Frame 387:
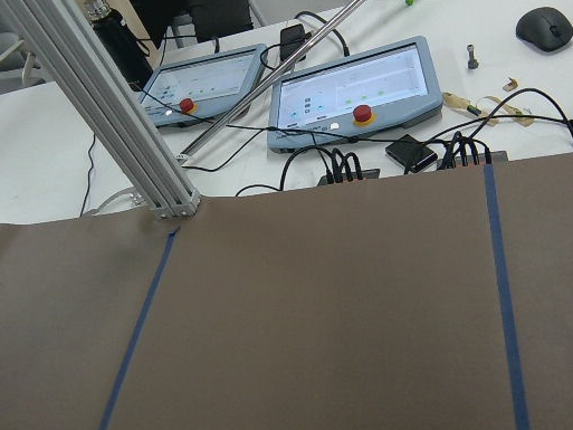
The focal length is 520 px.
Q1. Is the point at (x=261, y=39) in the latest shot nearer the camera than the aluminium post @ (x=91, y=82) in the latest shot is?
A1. no

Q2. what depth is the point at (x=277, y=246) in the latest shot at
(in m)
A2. 0.615 meters

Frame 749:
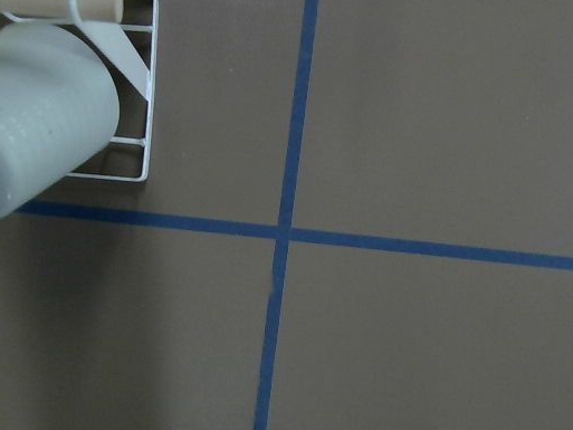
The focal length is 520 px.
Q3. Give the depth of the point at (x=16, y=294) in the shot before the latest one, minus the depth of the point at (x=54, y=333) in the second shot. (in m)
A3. 0.360 meters

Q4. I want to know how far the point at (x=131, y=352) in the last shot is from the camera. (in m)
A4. 0.368 meters

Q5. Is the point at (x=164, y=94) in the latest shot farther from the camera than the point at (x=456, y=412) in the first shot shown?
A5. no

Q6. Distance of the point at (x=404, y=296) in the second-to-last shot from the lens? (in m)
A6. 0.513 meters

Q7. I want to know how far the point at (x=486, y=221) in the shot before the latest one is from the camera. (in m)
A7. 0.538 meters

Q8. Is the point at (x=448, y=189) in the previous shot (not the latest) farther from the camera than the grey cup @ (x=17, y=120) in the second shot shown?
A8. yes

